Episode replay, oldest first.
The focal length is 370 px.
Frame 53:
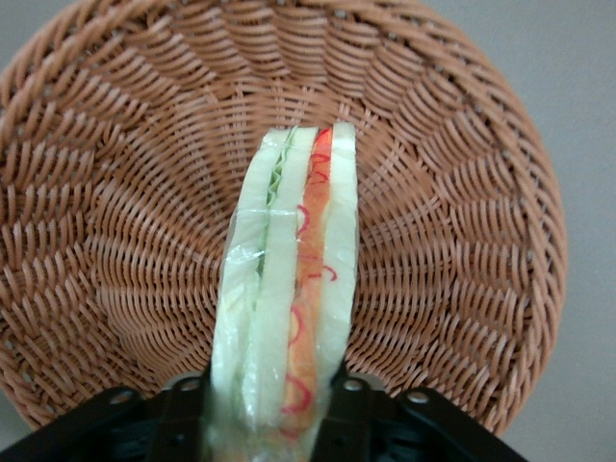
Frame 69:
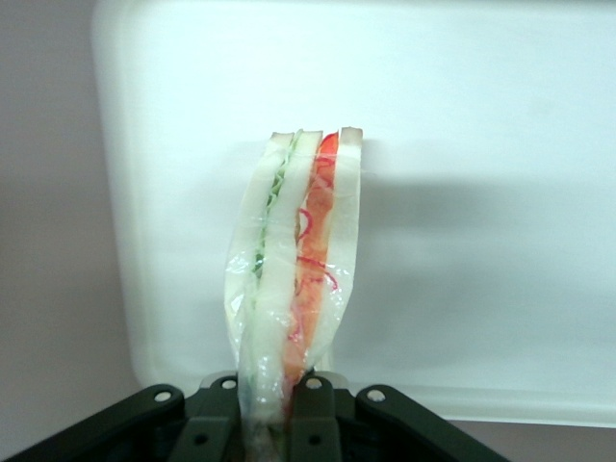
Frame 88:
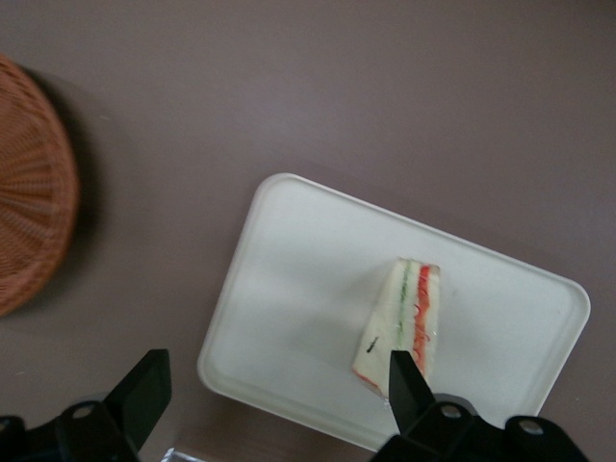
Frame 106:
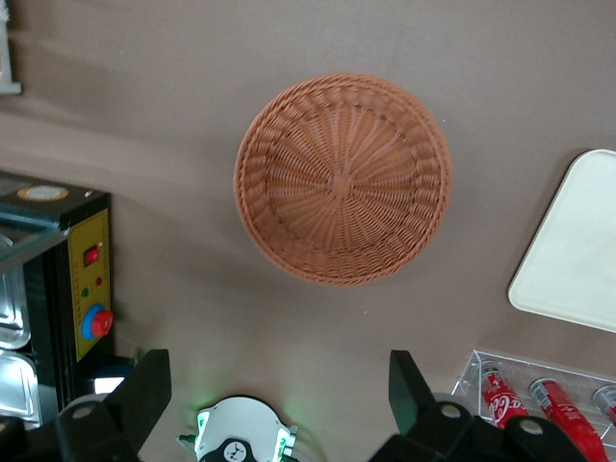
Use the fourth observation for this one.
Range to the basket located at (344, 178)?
approximately 54.4 cm

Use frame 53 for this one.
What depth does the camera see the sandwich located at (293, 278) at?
approximately 12.9 cm

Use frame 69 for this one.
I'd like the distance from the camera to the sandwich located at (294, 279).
approximately 11.9 cm

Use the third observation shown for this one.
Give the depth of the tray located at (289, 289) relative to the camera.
approximately 41.7 cm

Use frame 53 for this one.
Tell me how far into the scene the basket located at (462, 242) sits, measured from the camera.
approximately 20.5 cm

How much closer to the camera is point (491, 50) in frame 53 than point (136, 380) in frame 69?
7.7 cm

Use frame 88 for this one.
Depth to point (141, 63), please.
approximately 39.4 cm

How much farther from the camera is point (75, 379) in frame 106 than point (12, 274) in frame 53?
40.6 cm

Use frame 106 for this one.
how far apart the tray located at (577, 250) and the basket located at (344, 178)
approximately 37.9 cm

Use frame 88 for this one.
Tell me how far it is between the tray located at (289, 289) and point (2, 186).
approximately 33.3 cm

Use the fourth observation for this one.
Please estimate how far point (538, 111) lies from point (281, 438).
approximately 70.3 cm

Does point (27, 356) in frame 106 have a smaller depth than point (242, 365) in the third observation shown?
no

